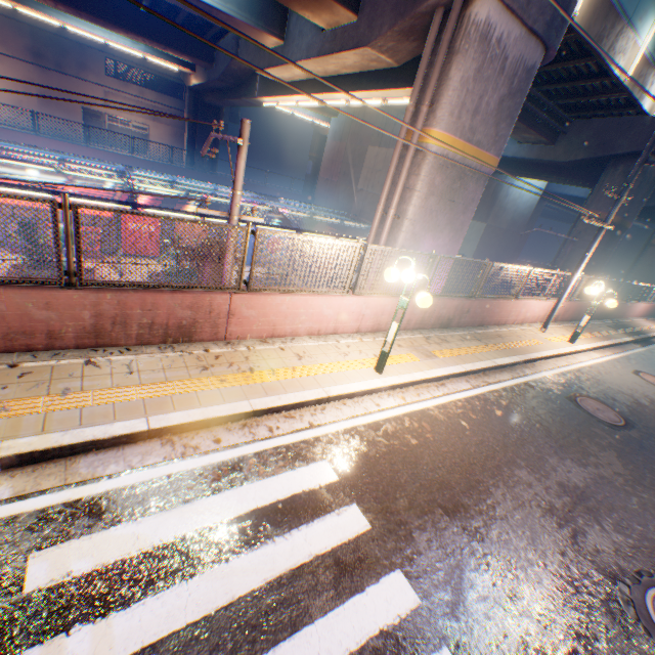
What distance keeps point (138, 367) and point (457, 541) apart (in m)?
5.10

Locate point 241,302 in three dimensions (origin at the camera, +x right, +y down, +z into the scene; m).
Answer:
(-1.63, -0.47, 6.16)

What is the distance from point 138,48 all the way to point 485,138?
27153 mm

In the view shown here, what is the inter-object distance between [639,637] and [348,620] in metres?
3.30

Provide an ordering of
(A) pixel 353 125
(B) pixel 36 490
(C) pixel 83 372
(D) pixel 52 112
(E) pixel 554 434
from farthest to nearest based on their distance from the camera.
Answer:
(D) pixel 52 112 > (A) pixel 353 125 > (E) pixel 554 434 > (C) pixel 83 372 > (B) pixel 36 490

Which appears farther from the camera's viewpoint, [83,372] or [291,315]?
[291,315]

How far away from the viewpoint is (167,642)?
2611 mm

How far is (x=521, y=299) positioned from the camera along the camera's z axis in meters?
11.9

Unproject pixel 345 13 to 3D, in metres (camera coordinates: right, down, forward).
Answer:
(0.55, -9.60, 10.02)

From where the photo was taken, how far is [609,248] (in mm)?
18203

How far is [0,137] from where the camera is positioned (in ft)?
62.5

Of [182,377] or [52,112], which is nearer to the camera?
[182,377]

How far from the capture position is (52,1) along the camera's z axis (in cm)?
1725

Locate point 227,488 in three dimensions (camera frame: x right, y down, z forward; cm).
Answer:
(-119, 193, 391)

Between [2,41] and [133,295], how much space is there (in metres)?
44.8

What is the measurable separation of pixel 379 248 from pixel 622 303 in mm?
19731

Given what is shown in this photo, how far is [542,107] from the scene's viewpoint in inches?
634

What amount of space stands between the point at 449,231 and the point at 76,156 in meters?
24.0

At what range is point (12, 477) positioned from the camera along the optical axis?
11.2 ft

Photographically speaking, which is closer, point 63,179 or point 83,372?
point 83,372

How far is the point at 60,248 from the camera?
433 centimetres

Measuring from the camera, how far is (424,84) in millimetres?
8773

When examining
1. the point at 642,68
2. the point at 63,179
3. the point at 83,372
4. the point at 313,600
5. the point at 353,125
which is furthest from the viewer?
the point at 353,125
